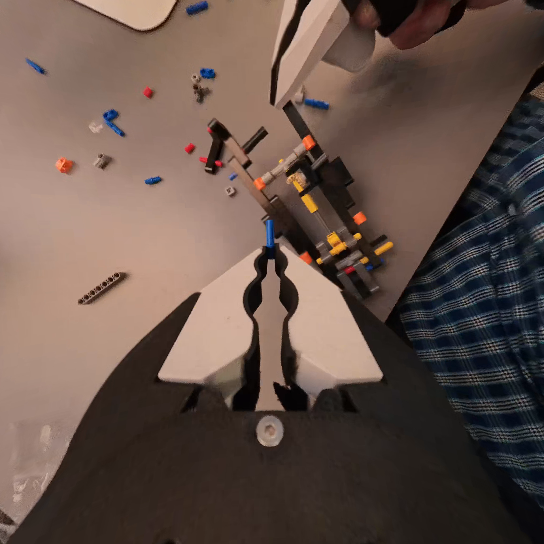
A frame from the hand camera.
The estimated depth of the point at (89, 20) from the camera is 26 cm.
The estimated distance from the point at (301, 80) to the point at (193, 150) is 13 cm.
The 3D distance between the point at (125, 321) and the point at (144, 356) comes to 21 cm.
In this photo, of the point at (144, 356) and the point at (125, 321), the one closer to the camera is the point at (144, 356).
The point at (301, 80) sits 16 cm from the camera.
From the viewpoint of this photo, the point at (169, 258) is 24 cm away.
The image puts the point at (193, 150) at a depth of 24 cm.
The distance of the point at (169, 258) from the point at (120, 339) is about 10 cm.
